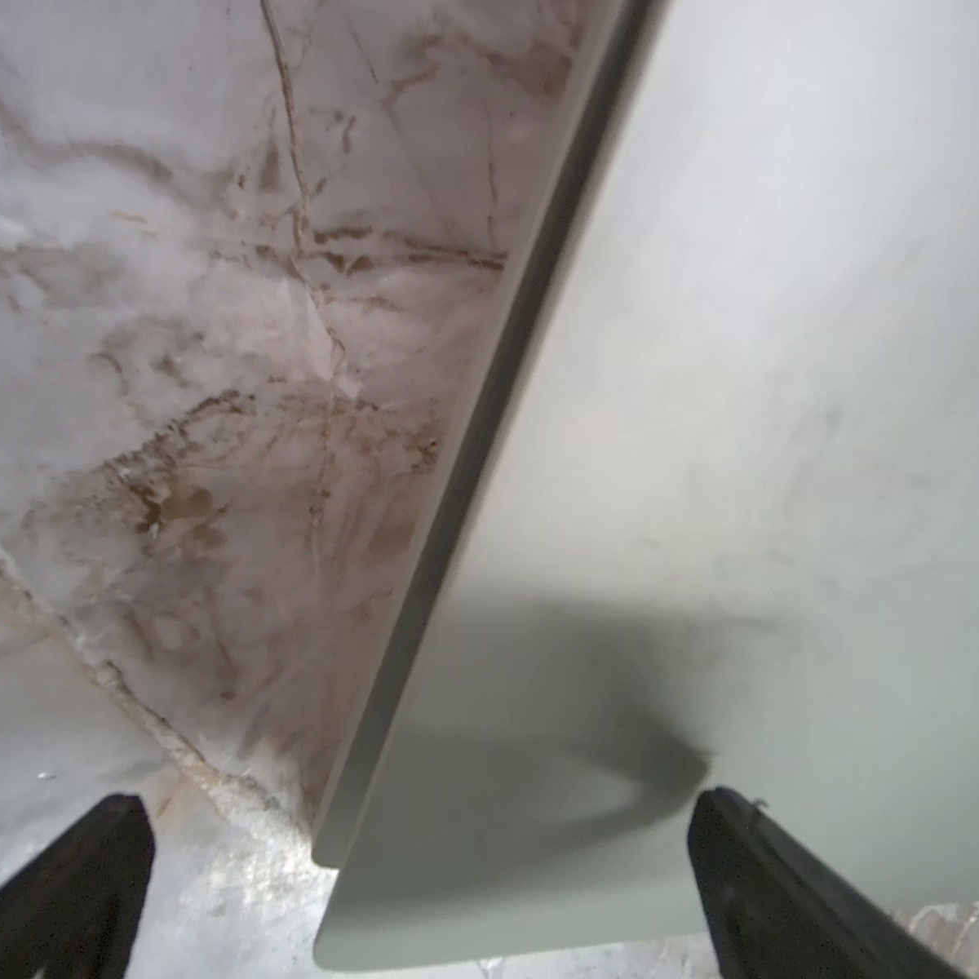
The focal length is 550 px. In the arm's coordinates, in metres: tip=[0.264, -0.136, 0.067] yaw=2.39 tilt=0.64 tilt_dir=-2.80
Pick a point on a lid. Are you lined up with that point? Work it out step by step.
Lid: at (839, 423)
Where the gripper would land if lowered vertically: (359, 729)
Gap right in the image: about 0.035 m
Gap up in the image: about 0.058 m
Image right, in the arm's axes = (cos(yaw), sin(yaw)) = (cos(2.39), sin(2.39)) = (-0.731, 0.683)
Image up, in the arm's axes = (-sin(yaw), cos(yaw)) = (-0.683, -0.731)
Move = gap right * image right + gap up * image up = 0.035 * (-0.731, 0.683) + 0.058 * (-0.683, -0.731) = (-0.065, -0.018) m
Target = tip + move = (0.264, -0.136) + (-0.065, -0.018) = (0.199, -0.154) m
Distance to move = sqrt((-0.065)^2 + (-0.018)^2) = 0.067 m
Lined up (within 0.02 m)? 0.067 >= 0.02, so no
